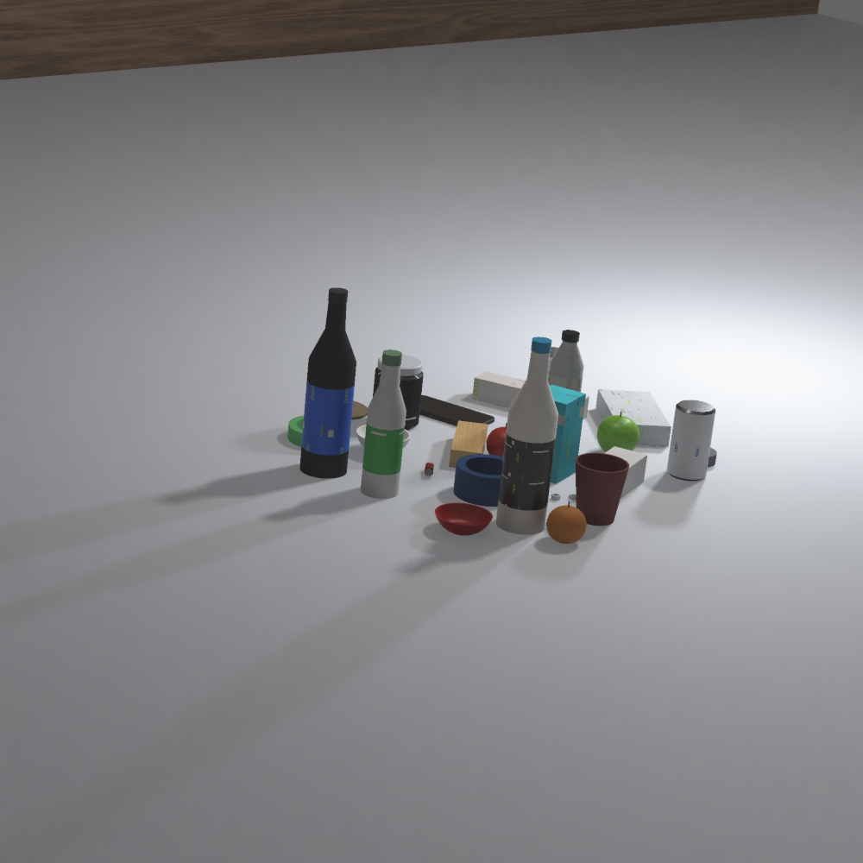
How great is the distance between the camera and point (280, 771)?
268.7 cm

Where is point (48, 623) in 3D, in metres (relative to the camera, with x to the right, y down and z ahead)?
(-0.509, 0.255, 3.004)

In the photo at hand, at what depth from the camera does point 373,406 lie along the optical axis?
349.5 centimetres

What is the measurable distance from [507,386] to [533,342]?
0.608 m

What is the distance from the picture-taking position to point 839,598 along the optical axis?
3.336m

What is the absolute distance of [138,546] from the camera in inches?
128.72

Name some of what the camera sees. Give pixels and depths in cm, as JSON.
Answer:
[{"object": "box", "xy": [637, 412], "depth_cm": 392.5}]

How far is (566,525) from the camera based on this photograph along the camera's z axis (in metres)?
3.401

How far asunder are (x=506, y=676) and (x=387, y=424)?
62.6 cm

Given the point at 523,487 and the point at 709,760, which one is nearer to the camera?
the point at 709,760

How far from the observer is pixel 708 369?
14.136 ft

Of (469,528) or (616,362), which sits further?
(616,362)

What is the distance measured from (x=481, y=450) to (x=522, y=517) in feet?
0.907

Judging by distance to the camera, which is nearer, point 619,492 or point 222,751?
point 222,751

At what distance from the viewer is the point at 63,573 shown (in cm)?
315.8

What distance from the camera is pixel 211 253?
4731 mm

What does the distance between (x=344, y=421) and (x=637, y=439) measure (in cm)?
53.6

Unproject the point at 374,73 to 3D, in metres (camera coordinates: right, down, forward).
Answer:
(-0.170, -1.057, 6.677)
